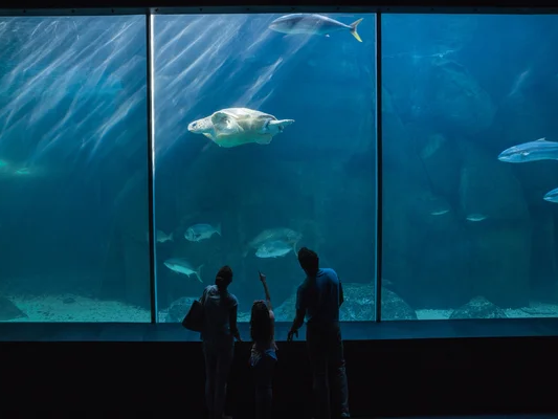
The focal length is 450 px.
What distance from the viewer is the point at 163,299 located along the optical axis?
13.0 m

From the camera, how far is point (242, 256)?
12.3 m

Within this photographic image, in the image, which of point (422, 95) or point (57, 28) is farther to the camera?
point (422, 95)

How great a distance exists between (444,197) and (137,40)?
8903 millimetres

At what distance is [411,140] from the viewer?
12392mm

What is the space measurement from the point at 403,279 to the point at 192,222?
20.2 ft

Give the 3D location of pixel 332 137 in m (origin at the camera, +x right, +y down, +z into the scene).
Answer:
(1.48, -1.98, 12.43)

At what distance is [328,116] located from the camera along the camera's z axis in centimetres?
1268

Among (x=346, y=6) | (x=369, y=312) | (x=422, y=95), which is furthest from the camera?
(x=422, y=95)

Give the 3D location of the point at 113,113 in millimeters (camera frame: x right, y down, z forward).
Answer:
(-4372, -2532, 11942)

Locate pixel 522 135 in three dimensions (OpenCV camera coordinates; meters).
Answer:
(7.20, -2.18, 13.24)

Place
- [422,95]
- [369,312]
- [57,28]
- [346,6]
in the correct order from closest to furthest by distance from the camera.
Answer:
1. [346,6]
2. [369,312]
3. [57,28]
4. [422,95]

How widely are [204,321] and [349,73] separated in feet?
35.3

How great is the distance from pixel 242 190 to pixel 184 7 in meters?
7.60

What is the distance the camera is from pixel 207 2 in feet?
13.9

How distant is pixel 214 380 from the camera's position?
3.38 m

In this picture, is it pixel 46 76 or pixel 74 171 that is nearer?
pixel 46 76

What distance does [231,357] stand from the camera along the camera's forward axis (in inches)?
133

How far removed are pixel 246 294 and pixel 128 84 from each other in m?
6.63

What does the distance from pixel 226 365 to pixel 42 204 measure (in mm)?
14000

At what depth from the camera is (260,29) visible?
1181cm

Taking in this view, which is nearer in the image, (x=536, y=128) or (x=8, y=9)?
(x=8, y=9)

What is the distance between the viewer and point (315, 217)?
11946 mm
